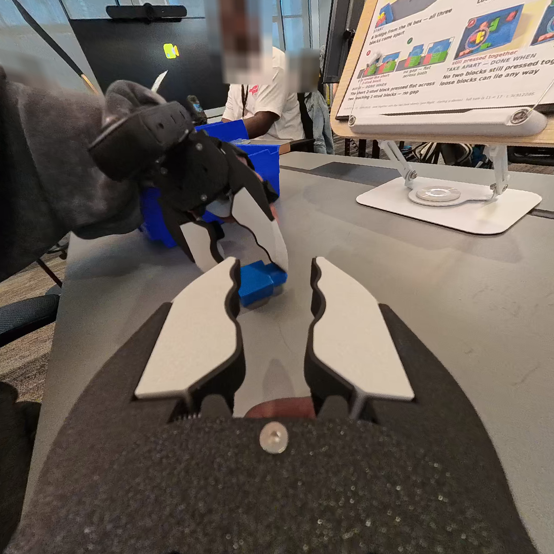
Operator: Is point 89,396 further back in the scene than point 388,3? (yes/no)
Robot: No.
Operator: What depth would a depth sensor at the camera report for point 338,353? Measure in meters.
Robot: 0.072 meters.
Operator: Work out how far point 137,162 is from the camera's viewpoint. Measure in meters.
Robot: 0.141 meters.
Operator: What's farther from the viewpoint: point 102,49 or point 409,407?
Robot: Point 102,49.
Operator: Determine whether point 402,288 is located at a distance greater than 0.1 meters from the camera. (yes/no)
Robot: Yes.
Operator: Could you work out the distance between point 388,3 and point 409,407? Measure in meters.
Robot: 0.498 meters.
